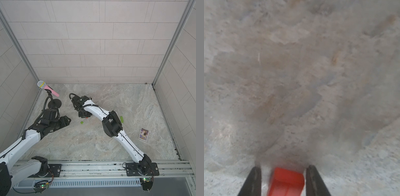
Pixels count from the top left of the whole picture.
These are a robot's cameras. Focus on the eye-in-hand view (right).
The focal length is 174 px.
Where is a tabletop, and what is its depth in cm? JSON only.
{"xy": [284, 18], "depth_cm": 7.4}
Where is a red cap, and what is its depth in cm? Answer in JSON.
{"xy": [285, 187], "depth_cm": 9.0}
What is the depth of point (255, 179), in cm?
7.9
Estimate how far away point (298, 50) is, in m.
0.078
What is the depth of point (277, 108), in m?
0.086
